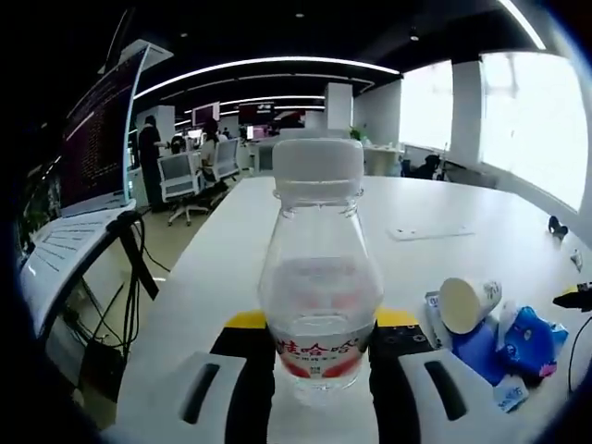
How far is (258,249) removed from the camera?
0.358 m

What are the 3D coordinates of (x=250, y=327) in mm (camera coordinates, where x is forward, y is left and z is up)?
(83, 32, -48)

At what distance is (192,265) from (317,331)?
0.322 meters

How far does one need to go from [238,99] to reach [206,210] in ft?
13.630

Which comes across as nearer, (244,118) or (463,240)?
(463,240)

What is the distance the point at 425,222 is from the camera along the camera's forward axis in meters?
0.472

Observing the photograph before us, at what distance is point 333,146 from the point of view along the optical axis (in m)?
0.055

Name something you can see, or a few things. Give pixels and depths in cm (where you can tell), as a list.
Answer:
- tipped cup [468,301]: 15.6 cm
- clear plastic water bottle [319,268]
- flat card [430,231]: 42.7 cm
- blue packet [528,334]
- open laptop [89,175]

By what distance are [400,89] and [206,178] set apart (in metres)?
4.348

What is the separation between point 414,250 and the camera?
358 mm

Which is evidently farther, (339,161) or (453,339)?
(453,339)

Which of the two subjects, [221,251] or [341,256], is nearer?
[341,256]

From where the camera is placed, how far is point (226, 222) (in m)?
0.457

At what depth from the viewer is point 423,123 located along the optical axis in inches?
117.54

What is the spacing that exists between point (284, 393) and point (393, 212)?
51.0 cm

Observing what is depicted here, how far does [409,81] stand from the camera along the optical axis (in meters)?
2.998

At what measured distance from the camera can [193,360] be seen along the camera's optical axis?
5.1 cm

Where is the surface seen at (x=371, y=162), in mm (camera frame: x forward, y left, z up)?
(3908, -1196, 1406)
